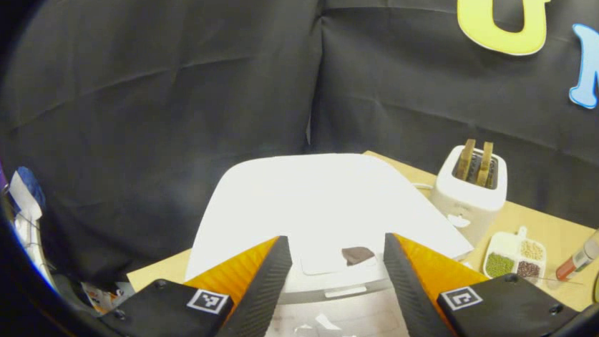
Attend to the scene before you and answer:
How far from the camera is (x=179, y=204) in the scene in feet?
2.669

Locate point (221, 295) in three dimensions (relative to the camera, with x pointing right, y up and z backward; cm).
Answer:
(-3.6, -6.3, -8.2)

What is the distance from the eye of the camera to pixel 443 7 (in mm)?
437

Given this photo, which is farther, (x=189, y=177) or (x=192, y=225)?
(x=192, y=225)

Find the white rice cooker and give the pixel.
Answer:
(318, 203)

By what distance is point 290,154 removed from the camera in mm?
994

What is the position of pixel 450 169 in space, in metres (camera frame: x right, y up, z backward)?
(0.288, -0.011, -0.370)

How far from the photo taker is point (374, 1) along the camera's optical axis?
57.7cm

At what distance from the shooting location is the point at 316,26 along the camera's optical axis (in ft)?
2.456

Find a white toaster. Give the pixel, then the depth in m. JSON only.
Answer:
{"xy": [470, 189], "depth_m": 0.312}

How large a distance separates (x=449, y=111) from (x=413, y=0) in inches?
18.14

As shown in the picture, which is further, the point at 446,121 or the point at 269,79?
the point at 269,79

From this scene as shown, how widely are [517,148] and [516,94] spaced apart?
0.199m

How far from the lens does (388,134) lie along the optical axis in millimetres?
791

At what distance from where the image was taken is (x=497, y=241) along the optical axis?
0.347 metres

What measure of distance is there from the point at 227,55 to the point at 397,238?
2.536 feet

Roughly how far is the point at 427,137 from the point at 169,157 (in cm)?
90.7

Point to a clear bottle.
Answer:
[589, 246]

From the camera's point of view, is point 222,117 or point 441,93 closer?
point 441,93

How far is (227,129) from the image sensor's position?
79.3cm
